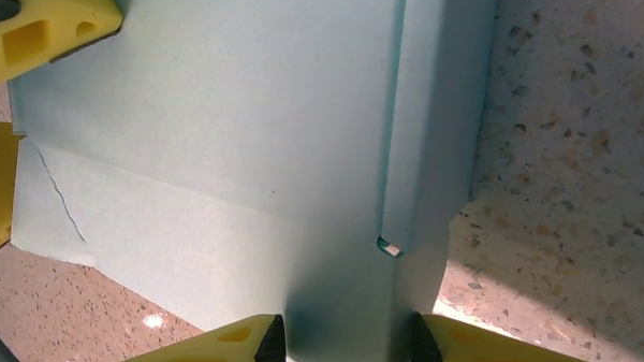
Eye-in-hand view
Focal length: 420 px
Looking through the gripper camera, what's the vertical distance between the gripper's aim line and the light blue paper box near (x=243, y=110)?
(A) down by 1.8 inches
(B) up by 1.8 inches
(B) up by 1.8 inches
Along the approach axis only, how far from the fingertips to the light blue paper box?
0.7 inches
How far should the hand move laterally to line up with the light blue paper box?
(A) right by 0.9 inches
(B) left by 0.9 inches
(B) left by 0.9 inches
